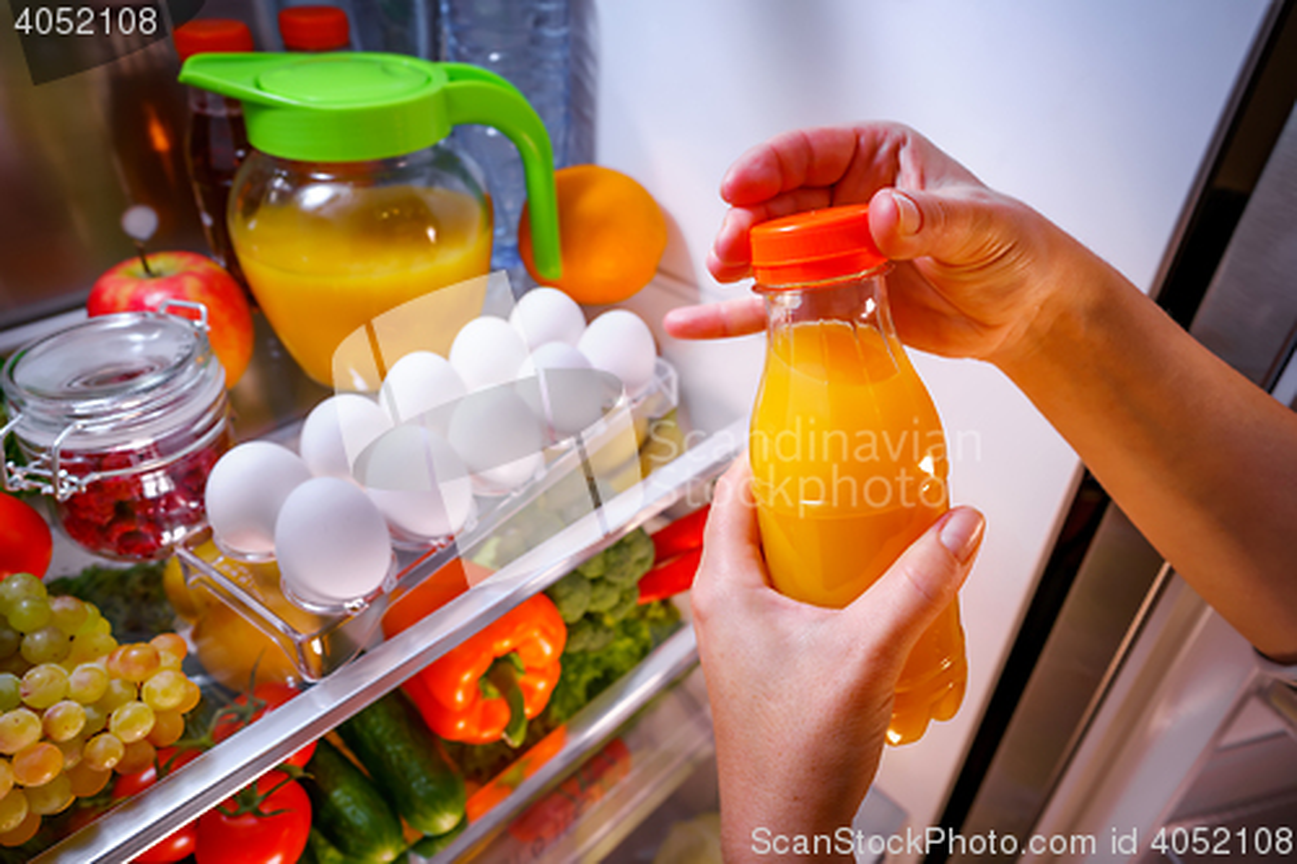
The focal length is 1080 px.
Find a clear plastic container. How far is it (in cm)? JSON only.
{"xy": [849, 442], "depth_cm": 37.5}
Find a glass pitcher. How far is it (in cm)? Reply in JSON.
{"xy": [367, 190], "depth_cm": 52.2}
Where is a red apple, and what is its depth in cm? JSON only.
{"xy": [182, 289], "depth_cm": 53.8}
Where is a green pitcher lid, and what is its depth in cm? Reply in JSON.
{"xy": [382, 115], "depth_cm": 48.8}
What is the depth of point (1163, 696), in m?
0.55
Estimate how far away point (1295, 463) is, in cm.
44.9
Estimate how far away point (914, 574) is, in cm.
35.0
